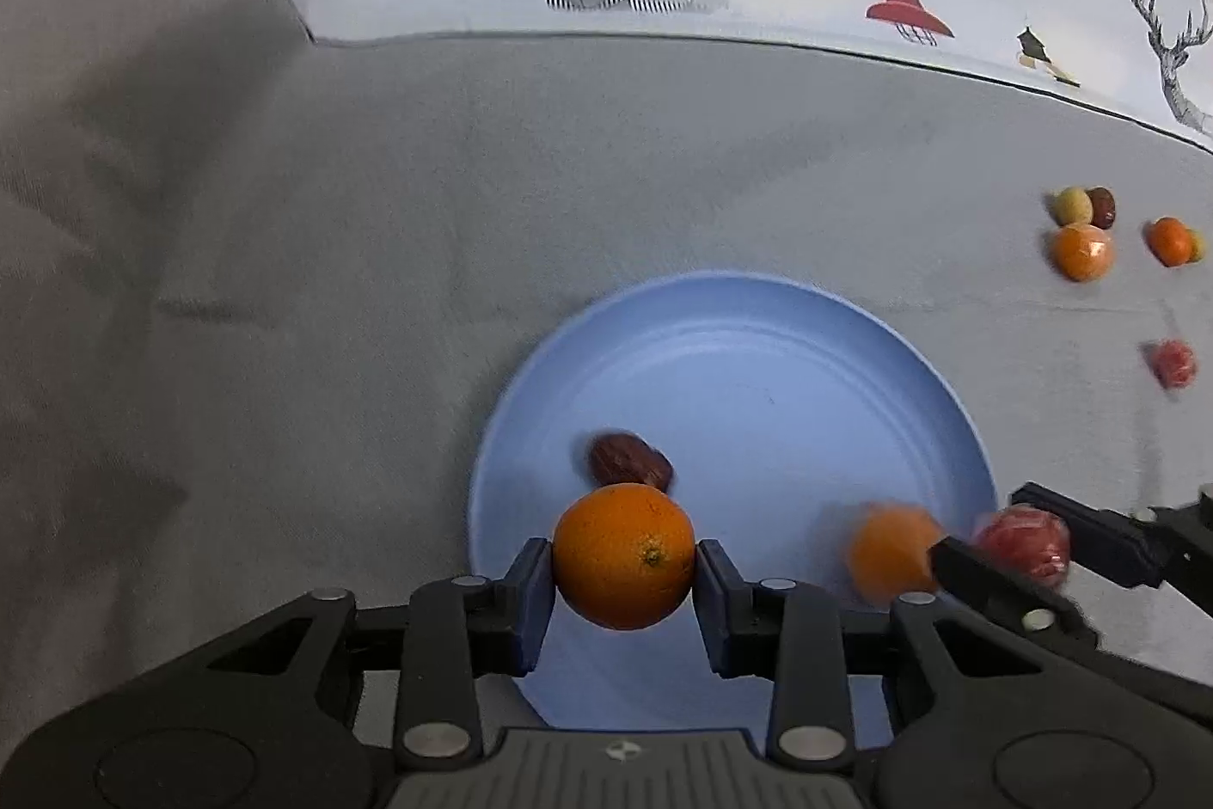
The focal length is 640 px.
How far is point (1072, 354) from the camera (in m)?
0.285
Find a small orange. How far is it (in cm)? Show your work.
Location: (621, 544)
Opposite edges: (623, 484), (623, 629)
Size in the image = 629 - 484 = 145 px
Real size ≈ 3.4 cm
Distance from the camera = focal length * real size / size in the image = 640 * 3.4 / 145 = 15.0 cm
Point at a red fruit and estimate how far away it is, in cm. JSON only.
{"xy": [1032, 540], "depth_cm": 15.3}
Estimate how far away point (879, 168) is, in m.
0.325
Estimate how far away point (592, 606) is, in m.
0.135
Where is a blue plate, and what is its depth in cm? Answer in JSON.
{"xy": [793, 412], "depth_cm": 24.9}
